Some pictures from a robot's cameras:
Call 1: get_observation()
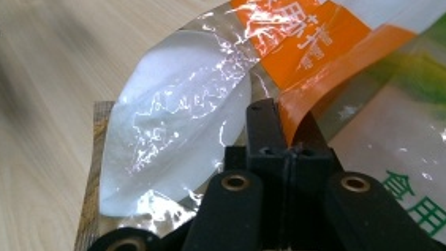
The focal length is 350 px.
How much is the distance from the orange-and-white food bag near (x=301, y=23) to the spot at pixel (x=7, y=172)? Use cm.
20.3cm
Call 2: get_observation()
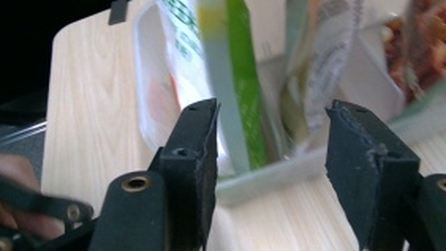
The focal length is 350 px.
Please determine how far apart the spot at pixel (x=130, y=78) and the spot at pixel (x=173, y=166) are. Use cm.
30.4cm
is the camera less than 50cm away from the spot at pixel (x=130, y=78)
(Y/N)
Y
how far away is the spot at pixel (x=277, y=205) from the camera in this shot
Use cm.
24.5cm
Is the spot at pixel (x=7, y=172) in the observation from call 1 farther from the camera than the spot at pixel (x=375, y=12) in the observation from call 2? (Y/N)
N
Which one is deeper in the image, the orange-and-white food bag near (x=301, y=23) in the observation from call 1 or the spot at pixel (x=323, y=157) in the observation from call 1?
the orange-and-white food bag near (x=301, y=23) in the observation from call 1
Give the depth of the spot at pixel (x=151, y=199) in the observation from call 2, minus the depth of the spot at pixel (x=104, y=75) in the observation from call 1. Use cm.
-16.6cm
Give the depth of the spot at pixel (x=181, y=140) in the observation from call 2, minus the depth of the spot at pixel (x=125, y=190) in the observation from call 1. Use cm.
-6.4cm
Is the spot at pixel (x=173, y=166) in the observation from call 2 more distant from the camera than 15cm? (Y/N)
N
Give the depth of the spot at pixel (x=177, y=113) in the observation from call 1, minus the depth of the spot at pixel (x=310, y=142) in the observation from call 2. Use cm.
-6.6cm
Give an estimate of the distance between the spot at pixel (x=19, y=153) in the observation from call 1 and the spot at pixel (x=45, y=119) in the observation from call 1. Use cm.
2.6cm
